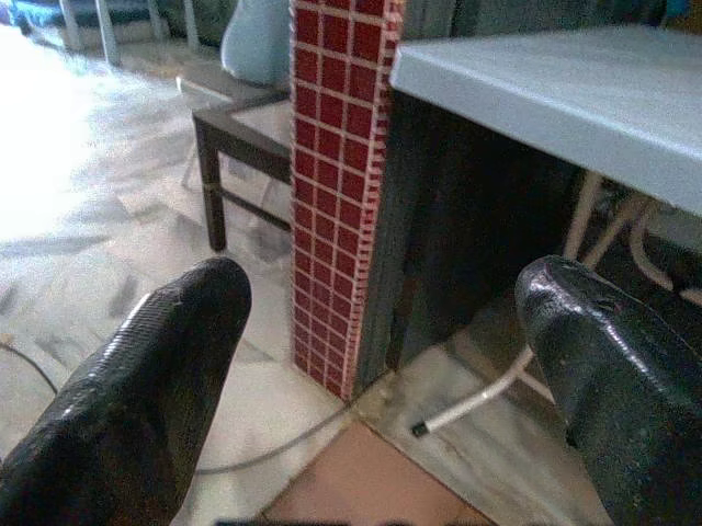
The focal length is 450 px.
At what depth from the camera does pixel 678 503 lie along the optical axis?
5.9 cm

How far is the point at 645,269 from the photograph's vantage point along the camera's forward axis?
30.11 inches

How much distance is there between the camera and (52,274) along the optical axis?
1.16 meters

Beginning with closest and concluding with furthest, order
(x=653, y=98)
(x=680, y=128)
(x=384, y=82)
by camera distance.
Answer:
(x=680, y=128) → (x=653, y=98) → (x=384, y=82)

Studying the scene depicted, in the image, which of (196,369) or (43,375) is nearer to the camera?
(196,369)

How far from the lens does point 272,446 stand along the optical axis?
0.85 meters

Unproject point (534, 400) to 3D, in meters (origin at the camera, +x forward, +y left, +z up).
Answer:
(0.969, -0.391, -0.302)

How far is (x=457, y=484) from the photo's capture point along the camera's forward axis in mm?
832

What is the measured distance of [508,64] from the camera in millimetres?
481

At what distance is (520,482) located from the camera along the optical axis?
2.755 feet

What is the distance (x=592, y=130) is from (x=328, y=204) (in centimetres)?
40.1

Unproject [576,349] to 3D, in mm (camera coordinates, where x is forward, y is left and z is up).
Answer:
(78, -39, -15)

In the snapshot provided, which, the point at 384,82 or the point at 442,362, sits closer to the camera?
the point at 384,82

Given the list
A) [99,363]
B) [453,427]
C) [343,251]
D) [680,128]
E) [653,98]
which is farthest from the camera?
[453,427]

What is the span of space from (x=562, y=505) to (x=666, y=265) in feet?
1.55

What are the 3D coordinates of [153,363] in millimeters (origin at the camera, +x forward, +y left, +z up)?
(63, 28, -14)

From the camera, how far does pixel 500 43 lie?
1.865 ft

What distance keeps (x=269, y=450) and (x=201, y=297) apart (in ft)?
2.81

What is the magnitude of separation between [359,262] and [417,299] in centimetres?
21.3

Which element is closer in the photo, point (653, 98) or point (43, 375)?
point (653, 98)

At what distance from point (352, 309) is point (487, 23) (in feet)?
1.55

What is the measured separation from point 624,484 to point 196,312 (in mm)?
71

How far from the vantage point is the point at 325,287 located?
2.631 ft
